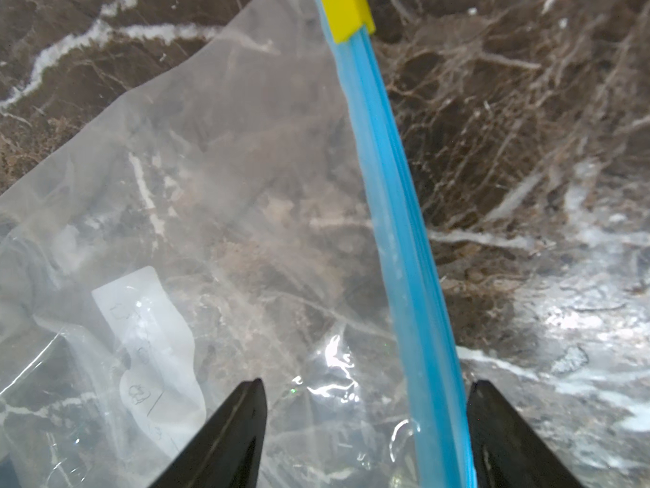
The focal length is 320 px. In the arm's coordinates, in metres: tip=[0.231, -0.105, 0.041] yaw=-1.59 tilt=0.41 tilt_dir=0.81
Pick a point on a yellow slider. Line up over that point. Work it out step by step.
Yellow slider: pixel (345, 2)
Where the gripper would land: (389, 336)
Error right in the image: about -0.011 m
Error up in the image: about 0.109 m
Image right, in the arm's axes = (cos(yaw), sin(yaw)) = (cos(-1.59), sin(-1.59)) = (-0.019, -1.000)
Image up, in the arm's axes = (-sin(yaw), cos(yaw)) = (1.000, -0.019)
Move = error right * image right + error up * image up = -0.011 * (-0.019, -1.000) + 0.109 * (1.000, -0.019) = (0.109, 0.009) m
Goal = tip + move = (0.231, -0.105) + (0.109, 0.009) = (0.340, -0.096) m
Length of the move = sqrt(0.109^2 + 0.009^2) = 0.109 m
Lined up already (within 0.02 m)? 0.109 >= 0.02, so no
